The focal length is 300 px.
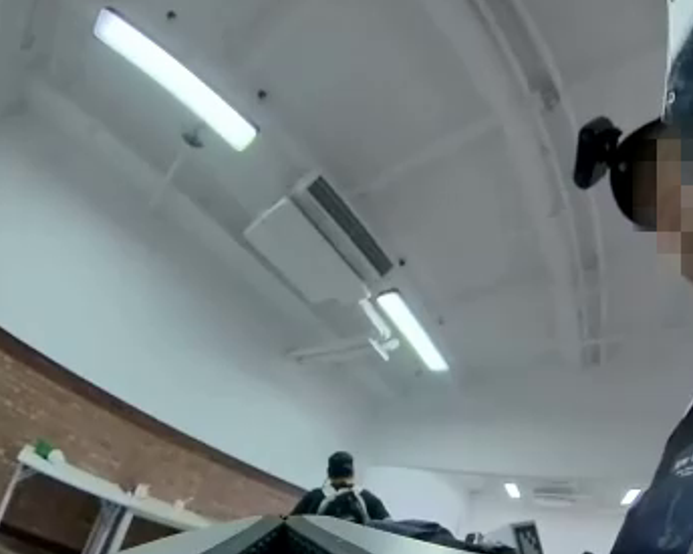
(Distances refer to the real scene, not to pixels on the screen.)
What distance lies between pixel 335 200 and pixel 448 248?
4.271ft

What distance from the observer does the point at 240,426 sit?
2.760 meters

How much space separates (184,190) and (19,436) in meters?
2.594

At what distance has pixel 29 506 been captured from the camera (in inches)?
42.72

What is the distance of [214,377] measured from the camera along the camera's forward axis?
272.8 cm

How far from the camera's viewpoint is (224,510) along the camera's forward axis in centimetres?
236.2

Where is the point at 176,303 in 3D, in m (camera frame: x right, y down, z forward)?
(-1.627, 0.187, 2.672)

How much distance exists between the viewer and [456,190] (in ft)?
8.295

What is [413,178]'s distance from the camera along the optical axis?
2.542 m

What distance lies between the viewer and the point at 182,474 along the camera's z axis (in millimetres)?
2199

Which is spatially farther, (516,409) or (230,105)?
(516,409)

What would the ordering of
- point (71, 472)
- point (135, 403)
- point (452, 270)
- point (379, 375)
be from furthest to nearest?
1. point (379, 375)
2. point (452, 270)
3. point (135, 403)
4. point (71, 472)

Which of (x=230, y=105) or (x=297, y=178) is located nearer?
(x=230, y=105)

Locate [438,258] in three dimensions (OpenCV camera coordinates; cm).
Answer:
(85.9, -18.5, 298.6)

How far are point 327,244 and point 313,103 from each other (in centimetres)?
106.5

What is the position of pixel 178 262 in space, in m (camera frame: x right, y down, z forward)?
(-1.660, -0.214, 2.832)

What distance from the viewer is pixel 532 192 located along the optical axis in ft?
7.352

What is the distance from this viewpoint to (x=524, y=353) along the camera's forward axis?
3.484m

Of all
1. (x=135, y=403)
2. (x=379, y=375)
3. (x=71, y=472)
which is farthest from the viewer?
(x=379, y=375)

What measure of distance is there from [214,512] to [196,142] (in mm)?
3362

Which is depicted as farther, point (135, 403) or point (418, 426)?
point (418, 426)

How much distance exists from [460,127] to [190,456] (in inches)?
142.12

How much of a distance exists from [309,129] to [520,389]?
3.548m
